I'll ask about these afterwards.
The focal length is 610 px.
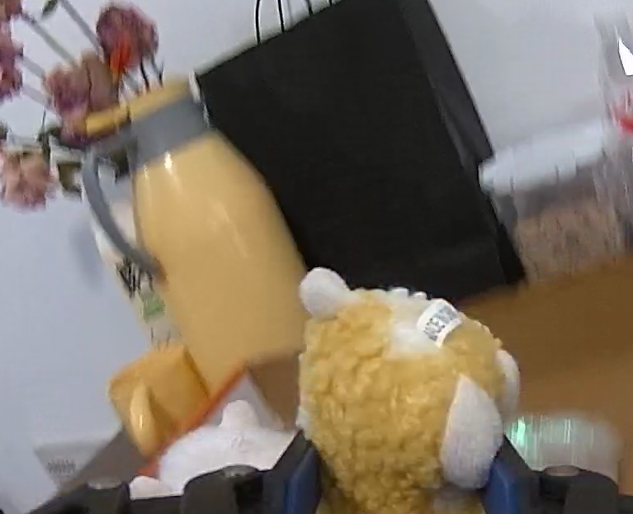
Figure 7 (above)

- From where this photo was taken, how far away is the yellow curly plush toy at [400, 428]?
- approximately 11.4 centimeters
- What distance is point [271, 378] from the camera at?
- approximately 47.9 centimeters
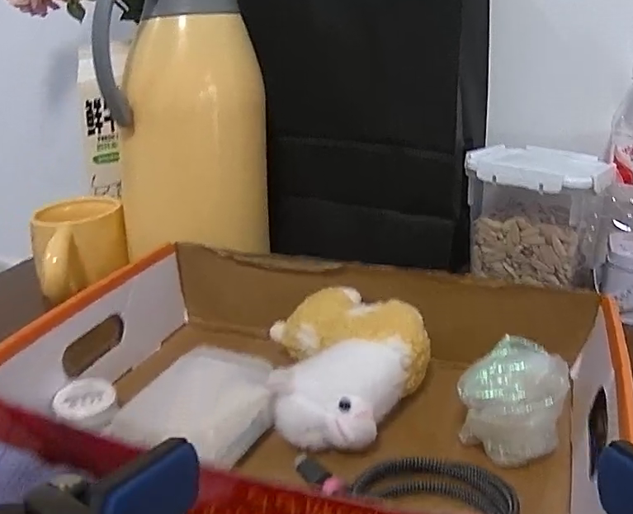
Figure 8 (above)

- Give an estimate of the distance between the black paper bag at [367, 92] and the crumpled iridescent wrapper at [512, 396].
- approximately 35.1 centimeters
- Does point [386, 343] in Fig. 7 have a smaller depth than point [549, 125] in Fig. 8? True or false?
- true
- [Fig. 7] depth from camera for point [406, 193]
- approximately 57.0 centimeters
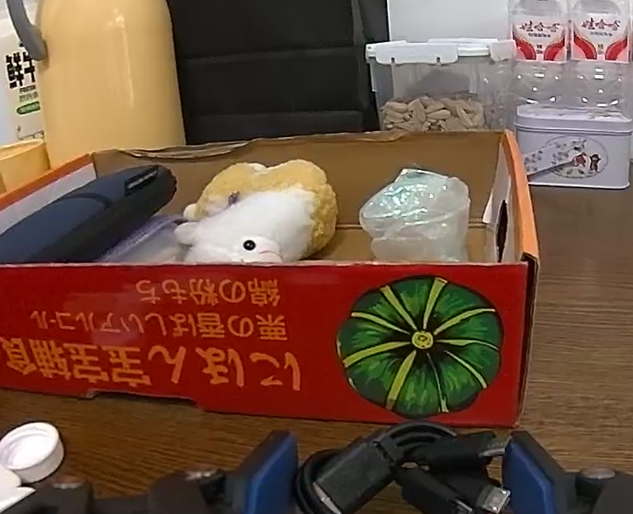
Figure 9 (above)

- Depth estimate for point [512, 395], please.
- approximately 21.2 centimeters
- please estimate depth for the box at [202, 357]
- approximately 23.8 centimeters
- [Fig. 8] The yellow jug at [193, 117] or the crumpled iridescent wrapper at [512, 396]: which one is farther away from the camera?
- the yellow jug
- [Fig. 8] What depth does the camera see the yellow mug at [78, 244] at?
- approximately 53.0 centimeters
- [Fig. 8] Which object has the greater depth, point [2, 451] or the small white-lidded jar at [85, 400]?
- the small white-lidded jar at [85, 400]
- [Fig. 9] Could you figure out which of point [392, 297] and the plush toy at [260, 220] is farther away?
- the plush toy at [260, 220]
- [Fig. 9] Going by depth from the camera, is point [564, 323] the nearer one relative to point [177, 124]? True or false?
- true
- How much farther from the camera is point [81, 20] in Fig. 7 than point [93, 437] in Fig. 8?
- 55.5 centimeters
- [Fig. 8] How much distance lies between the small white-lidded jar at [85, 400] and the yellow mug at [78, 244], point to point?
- approximately 22.4 centimeters
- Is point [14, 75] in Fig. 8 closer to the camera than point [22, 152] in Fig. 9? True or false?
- false
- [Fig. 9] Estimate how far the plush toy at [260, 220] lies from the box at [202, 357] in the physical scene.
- approximately 12.3 centimeters
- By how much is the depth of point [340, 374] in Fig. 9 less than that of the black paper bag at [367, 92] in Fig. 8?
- 33.7 centimeters
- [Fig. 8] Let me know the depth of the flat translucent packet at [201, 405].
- approximately 31.9 centimeters
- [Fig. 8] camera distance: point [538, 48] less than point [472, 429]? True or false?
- false
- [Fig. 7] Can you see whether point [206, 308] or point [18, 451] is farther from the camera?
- point [18, 451]
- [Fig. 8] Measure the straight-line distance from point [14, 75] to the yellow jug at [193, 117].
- approximately 65.8 centimeters
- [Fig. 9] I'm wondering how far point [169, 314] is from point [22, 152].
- approximately 40.0 centimeters
